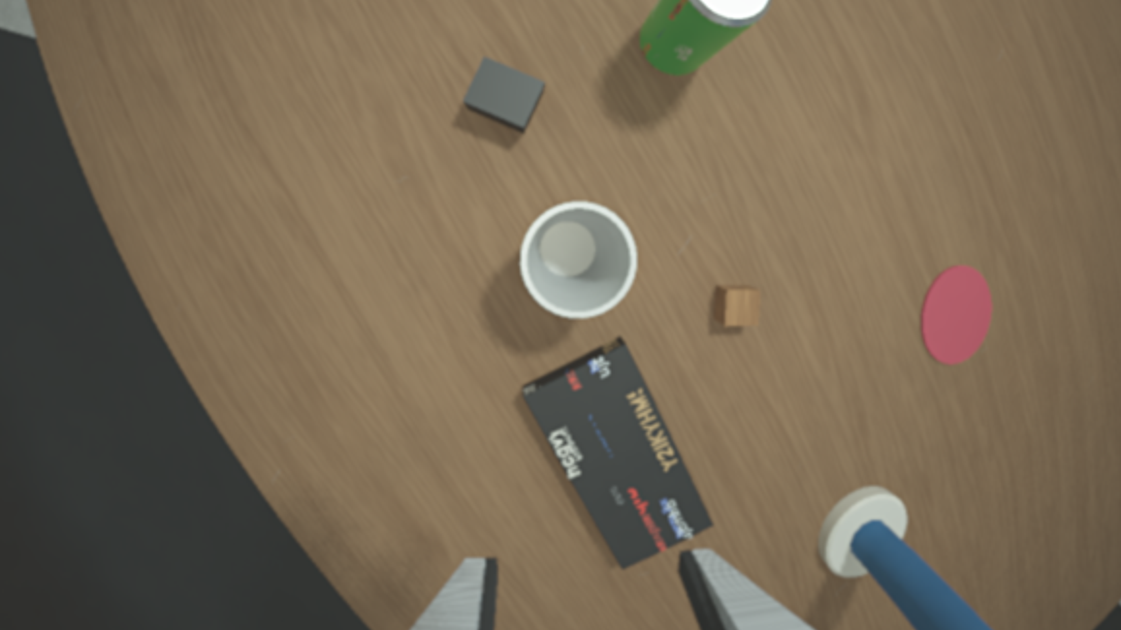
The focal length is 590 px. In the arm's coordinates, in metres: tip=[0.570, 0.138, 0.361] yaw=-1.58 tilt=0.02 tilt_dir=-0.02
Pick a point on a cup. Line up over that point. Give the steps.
Cup: pixel (578, 260)
Going straight down, the gripper lands at: (541, 290)
Gap right in the picture ≈ 0.027 m
Gap up in the picture ≈ 0.022 m
Picture right, in the arm's axes = (cos(yaw), sin(yaw)) = (cos(-1.58), sin(-1.58)) = (-0.009, -1.000)
Picture up, in the arm's axes = (-sin(yaw), cos(yaw)) = (1.000, -0.009)
Move = gap right * picture right + gap up * picture up = 0.027 * (-0.009, -1.000) + 0.022 * (1.000, -0.009) = (0.022, -0.027) m
New position = tip + move = (0.570, 0.138) + (0.022, -0.027) = (0.592, 0.111) m
Distance to move = sqrt(0.022^2 + (-0.027)^2) = 0.035 m
Lined up before the move (within 0.02 m)? 0.035 >= 0.02, so no
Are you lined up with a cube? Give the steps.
Cube: pixel (737, 305)
Going straight down, the gripper lands at: (541, 290)
Gap right in the picture ≈ 0.140 m
Gap up in the picture ≈ -0.009 m
Picture right, in the arm's axes = (cos(yaw), sin(yaw)) = (cos(-1.58), sin(-1.58)) = (-0.009, -1.000)
Picture up, in the arm's axes = (-sin(yaw), cos(yaw)) = (1.000, -0.009)
Move = gap right * picture right + gap up * picture up = 0.140 * (-0.009, -1.000) + (-0.009) * (1.000, -0.009) = (-0.010, -0.140) m
New position = tip + move = (0.570, 0.138) + (-0.010, -0.140) = (0.560, -0.002) m
Distance to move = sqrt((-0.010)^2 + (-0.140)^2) = 0.140 m
Lined up (within 0.02 m)? 0.140 >= 0.02, so no
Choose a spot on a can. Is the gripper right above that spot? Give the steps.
Can: pixel (706, 6)
Going straight down, the gripper lands at: (541, 290)
Gap right in the picture ≈ 0.084 m
Gap up in the picture ≈ 0.168 m
Picture right, in the arm's axes = (cos(yaw), sin(yaw)) = (cos(-1.58), sin(-1.58)) = (-0.009, -1.000)
Picture up, in the arm's axes = (-sin(yaw), cos(yaw)) = (1.000, -0.009)
Move = gap right * picture right + gap up * picture up = 0.084 * (-0.009, -1.000) + 0.168 * (1.000, -0.009) = (0.167, -0.086) m
New position = tip + move = (0.570, 0.138) + (0.167, -0.086) = (0.737, 0.052) m
Distance to move = sqrt(0.167^2 + (-0.086)^2) = 0.188 m
Lined up (within 0.02 m)? 0.188 >= 0.02, so no
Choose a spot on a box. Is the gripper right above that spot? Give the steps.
Box: pixel (617, 452)
Going straight down, the gripper lands at: (541, 290)
Gap right in the picture ≈ 0.055 m
Gap up in the picture ≈ -0.117 m
Picture right, in the arm's axes = (cos(yaw), sin(yaw)) = (cos(-1.58), sin(-1.58)) = (-0.009, -1.000)
Picture up, in the arm's axes = (-sin(yaw), cos(yaw)) = (1.000, -0.009)
Move = gap right * picture right + gap up * picture up = 0.055 * (-0.009, -1.000) + (-0.117) * (1.000, -0.009) = (-0.117, -0.054) m
New position = tip + move = (0.570, 0.138) + (-0.117, -0.054) = (0.453, 0.084) m
Distance to move = sqrt((-0.117)^2 + (-0.054)^2) = 0.129 m
Lined up (within 0.02 m)? 0.129 >= 0.02, so no
